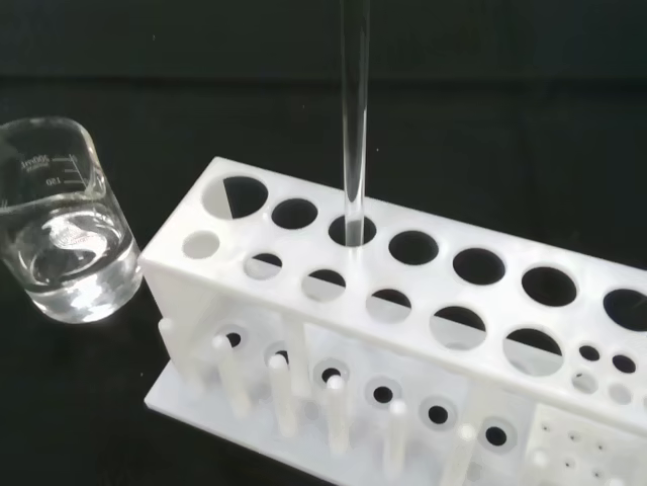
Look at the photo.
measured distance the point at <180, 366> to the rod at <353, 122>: 15.2 cm.
